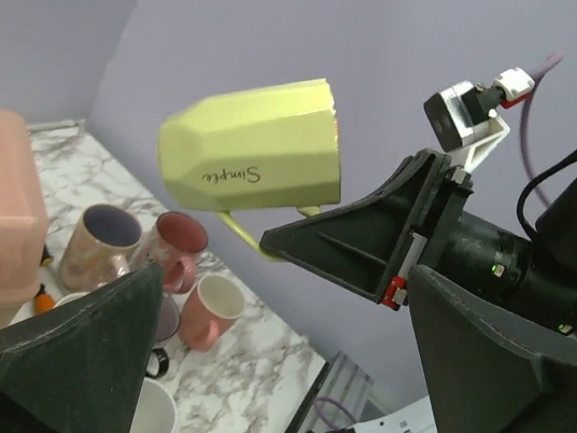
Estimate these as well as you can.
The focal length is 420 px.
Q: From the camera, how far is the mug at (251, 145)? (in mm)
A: ~249 mm.
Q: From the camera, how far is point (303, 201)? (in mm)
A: ~264 mm.
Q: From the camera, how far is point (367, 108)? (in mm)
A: ~694 mm.
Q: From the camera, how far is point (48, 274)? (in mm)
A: ~620 mm.
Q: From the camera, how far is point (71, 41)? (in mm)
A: ~766 mm.
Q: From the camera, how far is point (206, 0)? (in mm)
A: ~758 mm.
